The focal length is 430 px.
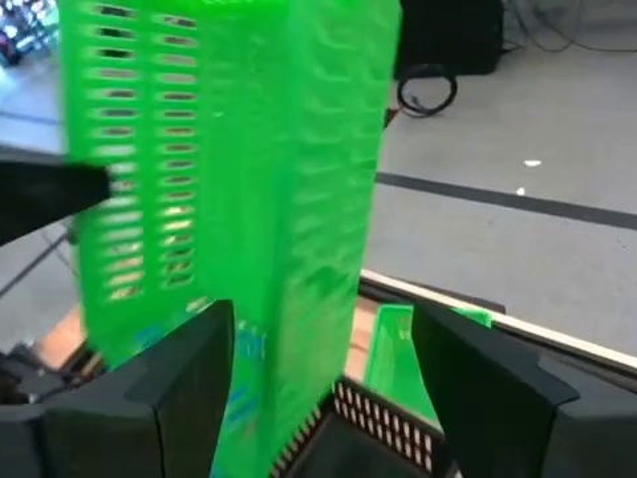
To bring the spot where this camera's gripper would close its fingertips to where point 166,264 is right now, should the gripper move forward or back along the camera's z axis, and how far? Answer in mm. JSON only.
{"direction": "forward", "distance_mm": 93}

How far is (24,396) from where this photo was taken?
0.50 meters

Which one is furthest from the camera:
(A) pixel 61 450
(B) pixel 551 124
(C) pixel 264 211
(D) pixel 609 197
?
(B) pixel 551 124

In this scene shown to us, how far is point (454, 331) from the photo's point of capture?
0.285ft

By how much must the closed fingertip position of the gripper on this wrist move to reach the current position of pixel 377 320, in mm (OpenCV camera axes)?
(60, 70, 362)

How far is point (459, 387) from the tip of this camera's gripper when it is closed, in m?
0.04

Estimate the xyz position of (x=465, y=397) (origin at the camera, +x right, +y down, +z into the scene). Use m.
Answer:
(0.028, 0.030, 0.083)

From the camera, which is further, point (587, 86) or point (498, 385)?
point (587, 86)

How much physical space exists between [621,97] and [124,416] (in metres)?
2.58

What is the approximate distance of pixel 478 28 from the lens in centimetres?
233.4

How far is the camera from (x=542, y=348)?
45.7 centimetres

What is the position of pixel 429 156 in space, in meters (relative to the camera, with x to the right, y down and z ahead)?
(0.551, -0.416, 2.193)

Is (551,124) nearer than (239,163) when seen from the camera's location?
No

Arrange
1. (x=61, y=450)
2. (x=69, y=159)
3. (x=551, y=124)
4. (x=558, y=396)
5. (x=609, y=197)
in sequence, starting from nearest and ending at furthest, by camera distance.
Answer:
(x=61, y=450) → (x=558, y=396) → (x=69, y=159) → (x=609, y=197) → (x=551, y=124)

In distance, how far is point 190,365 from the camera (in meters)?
0.07

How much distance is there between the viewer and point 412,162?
2.20 meters

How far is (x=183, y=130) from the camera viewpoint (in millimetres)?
194

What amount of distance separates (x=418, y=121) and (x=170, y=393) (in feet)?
8.36

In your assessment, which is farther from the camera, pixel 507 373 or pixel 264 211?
pixel 264 211

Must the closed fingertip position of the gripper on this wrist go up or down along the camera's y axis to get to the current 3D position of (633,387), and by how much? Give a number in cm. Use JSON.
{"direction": "down", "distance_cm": 11.8}

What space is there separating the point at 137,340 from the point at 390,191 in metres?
1.96

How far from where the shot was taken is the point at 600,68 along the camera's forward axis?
2.29 meters

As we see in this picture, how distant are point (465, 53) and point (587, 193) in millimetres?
1138

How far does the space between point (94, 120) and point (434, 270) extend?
5.274ft

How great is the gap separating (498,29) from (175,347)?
106.37 inches

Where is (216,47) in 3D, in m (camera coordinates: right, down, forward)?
(-0.046, -0.087, 0.191)

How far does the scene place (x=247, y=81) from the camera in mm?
191
